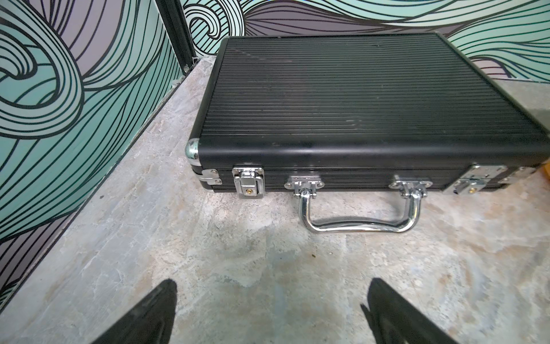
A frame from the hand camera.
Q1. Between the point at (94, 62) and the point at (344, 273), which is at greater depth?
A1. the point at (94, 62)

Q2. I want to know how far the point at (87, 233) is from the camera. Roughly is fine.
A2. approx. 19 cm

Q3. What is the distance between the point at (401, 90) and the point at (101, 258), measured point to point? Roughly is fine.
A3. approx. 32 cm

